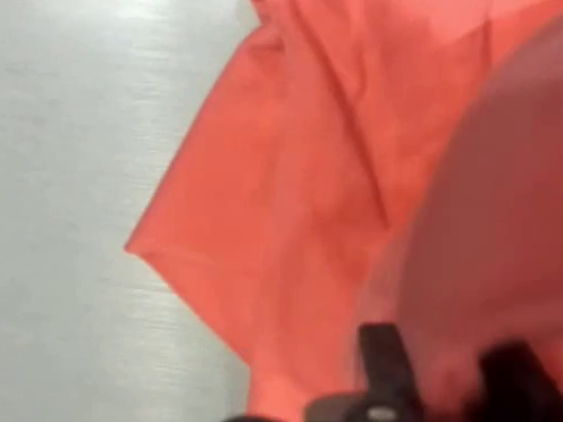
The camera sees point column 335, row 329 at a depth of 13.6 inches.
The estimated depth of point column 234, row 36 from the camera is 12.7 inches.
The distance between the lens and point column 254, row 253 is 13.3 inches.
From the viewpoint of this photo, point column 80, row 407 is 16.3 inches away.
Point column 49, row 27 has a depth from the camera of 13.2 inches.
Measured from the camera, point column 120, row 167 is 13.9 inches away.
